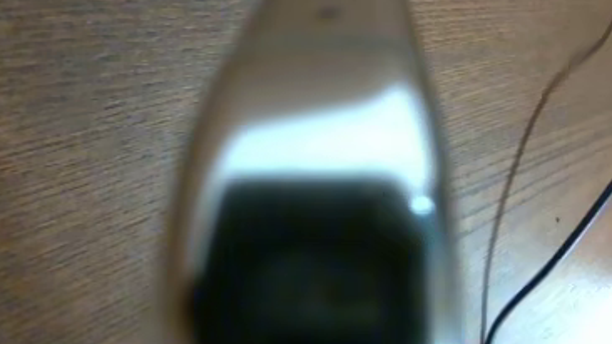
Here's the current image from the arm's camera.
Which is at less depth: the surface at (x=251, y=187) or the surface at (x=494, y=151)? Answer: surface at (x=251, y=187)
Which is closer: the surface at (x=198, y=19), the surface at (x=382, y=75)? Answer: surface at (x=198, y=19)
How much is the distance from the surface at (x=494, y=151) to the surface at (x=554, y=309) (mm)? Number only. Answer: 180
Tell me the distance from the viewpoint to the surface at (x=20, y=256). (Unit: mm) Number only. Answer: 123
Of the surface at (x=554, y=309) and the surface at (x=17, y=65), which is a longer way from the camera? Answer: surface at (x=554, y=309)
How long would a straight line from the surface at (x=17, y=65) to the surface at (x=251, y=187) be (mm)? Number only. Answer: 63
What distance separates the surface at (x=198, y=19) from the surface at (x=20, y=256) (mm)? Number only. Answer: 67
